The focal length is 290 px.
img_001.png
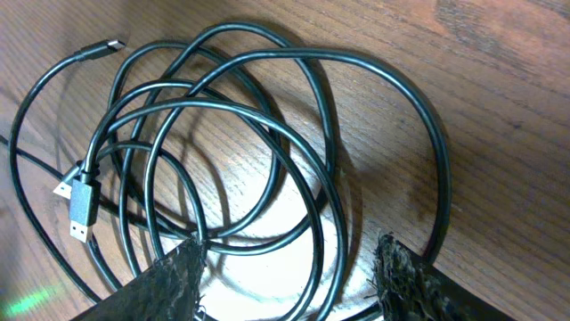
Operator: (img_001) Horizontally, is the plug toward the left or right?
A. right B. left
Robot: B. left
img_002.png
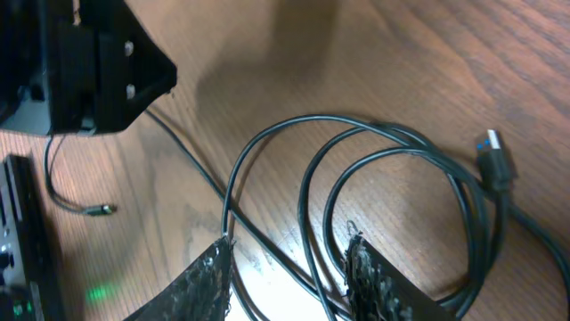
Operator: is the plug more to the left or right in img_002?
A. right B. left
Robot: A. right
